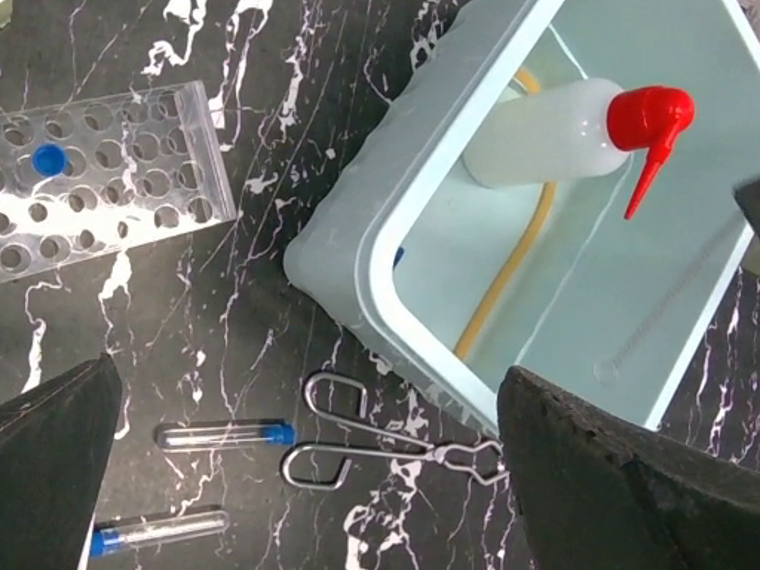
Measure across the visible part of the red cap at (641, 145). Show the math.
True size ≈ 3.8 cm
Edges: (607, 124), (665, 161)
Size in pixels = √((665 − 607)² + (161 − 124)²) = 69 px
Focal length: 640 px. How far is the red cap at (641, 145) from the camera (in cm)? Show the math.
Distance = focal length × true size ÷ size in pixels = 640 × 3.8 ÷ 69 = 35.2 cm
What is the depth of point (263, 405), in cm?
40.4
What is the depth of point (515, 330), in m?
0.462
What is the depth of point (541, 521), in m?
0.121
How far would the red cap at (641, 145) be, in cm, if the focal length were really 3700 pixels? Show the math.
Distance = focal length × true size ÷ size in pixels = 3700 × 3.8 ÷ 69 = 203.8 cm
